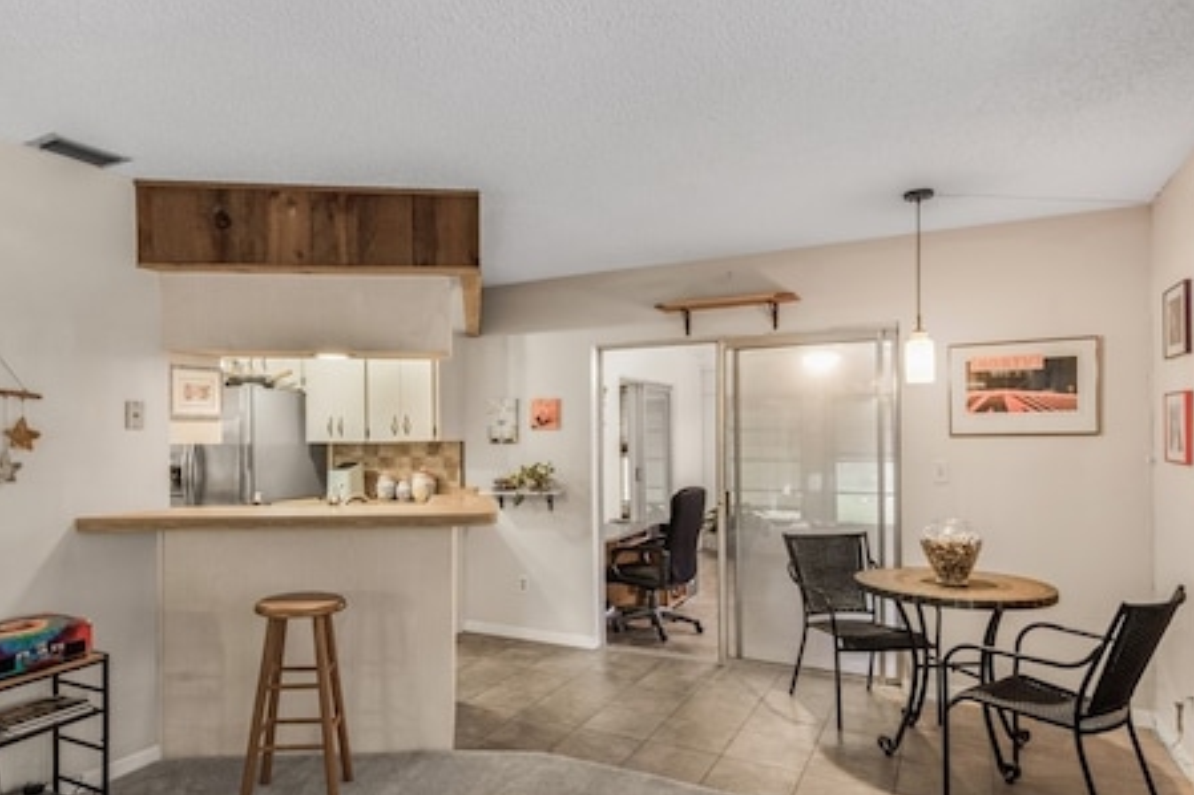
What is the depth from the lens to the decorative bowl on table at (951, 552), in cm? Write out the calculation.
Edges: (951, 519), (951, 586)
Actual size across the view: about 28.1 cm
Size in pixels = 586 - 519 = 67 px
Focal length: about 820 px
Depth = focal length * actual size / size in pixels = 820 * 28.1 / 67 = 343.9 cm
